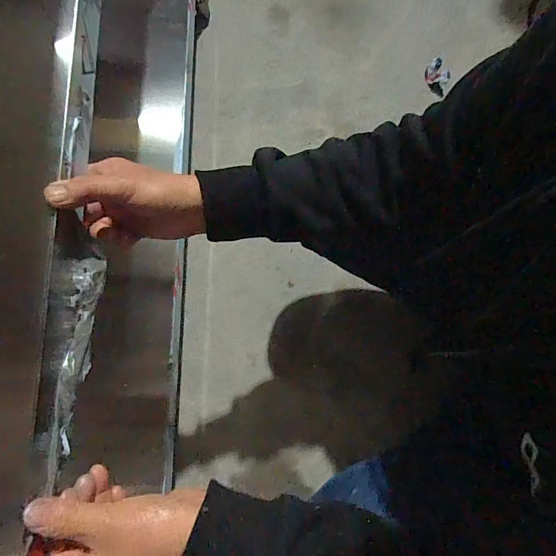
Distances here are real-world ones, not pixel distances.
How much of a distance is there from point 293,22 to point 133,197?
0.807m

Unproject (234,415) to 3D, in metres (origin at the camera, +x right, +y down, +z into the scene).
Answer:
(-0.077, 0.247, 0.688)

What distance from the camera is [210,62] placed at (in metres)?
0.813

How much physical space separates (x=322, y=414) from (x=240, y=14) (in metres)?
0.873

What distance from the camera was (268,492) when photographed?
0.647 metres

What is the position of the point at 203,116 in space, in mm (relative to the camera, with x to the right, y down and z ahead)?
(-152, -329, 780)

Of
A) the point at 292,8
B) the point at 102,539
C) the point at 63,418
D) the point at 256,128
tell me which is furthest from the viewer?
the point at 292,8

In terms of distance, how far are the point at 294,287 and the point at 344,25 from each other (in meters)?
0.643

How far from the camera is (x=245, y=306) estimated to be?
740mm

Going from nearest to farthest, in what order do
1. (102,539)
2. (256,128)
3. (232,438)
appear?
(102,539) < (232,438) < (256,128)

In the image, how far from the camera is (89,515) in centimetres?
26.0

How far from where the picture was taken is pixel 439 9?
35.17 inches

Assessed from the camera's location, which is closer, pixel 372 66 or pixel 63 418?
pixel 63 418

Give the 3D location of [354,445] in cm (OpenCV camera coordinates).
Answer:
(13.3, 29.0, 66.3)

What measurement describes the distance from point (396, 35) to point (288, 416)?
0.862 meters

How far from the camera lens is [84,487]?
0.951 ft

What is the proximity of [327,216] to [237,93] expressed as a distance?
0.551m

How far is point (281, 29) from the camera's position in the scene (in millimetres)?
881

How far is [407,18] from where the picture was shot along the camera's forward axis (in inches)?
34.98

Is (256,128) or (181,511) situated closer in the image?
(181,511)

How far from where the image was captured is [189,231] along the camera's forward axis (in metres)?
0.345

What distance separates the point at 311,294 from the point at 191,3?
0.558 metres

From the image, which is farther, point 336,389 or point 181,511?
point 336,389
